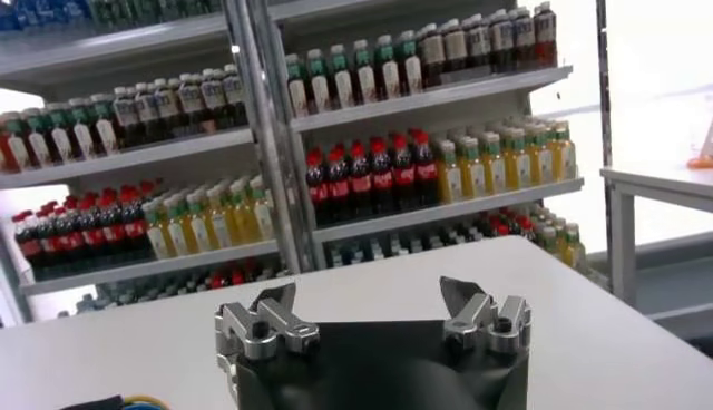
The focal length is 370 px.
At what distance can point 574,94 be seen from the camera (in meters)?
1.511

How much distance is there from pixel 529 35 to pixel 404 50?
39.0cm

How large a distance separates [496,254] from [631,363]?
10.73 inches

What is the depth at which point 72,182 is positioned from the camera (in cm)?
149.2

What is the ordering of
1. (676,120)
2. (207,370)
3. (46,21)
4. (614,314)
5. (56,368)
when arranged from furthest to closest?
(676,120)
(46,21)
(56,368)
(207,370)
(614,314)

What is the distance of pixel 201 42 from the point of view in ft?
3.958

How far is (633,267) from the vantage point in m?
1.039

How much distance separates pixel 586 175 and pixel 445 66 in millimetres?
902

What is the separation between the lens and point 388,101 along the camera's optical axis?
3.735 feet

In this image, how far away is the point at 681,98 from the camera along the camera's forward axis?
1658 millimetres

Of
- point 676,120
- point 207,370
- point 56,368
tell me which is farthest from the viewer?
point 676,120

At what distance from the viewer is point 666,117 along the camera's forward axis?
1673 mm

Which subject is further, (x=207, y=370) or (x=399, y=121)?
(x=399, y=121)

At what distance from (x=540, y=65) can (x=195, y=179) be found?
132.5cm

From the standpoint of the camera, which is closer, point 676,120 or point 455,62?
point 455,62

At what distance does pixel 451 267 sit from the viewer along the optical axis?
1.882 feet

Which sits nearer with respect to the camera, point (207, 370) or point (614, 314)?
point (614, 314)

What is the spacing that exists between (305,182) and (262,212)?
17.1 centimetres

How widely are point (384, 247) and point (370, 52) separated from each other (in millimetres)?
672

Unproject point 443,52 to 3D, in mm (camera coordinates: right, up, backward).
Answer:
(261, 490, -1155)

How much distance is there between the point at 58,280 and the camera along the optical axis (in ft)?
3.966

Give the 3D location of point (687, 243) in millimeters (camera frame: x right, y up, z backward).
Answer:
(1653, -173, -1850)

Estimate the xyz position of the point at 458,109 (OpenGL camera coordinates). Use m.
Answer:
(0.393, 0.399, -1.481)
